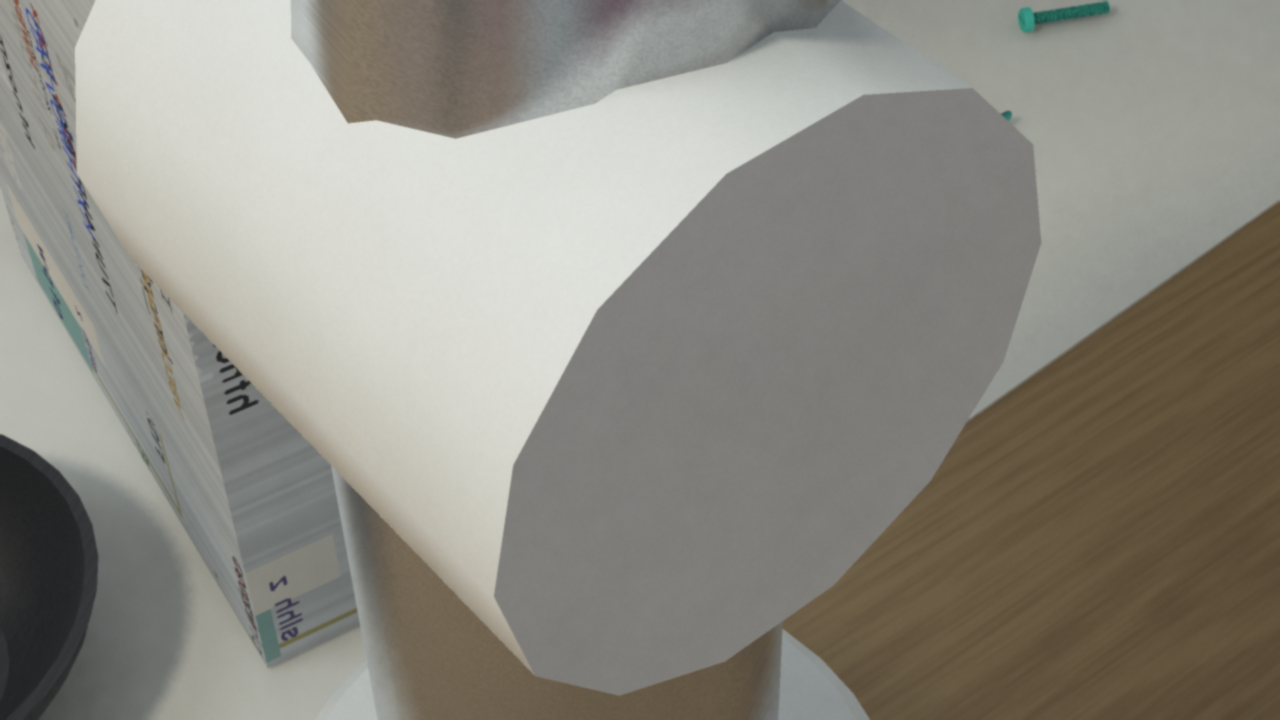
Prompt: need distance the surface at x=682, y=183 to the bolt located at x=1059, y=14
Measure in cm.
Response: My estimate is 44.3 cm.

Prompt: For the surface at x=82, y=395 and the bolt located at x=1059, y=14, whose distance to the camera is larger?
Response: The bolt located at x=1059, y=14, it's more distant.

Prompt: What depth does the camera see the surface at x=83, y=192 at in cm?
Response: Approximately 47.4 cm.

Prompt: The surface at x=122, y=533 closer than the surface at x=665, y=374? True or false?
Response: False.

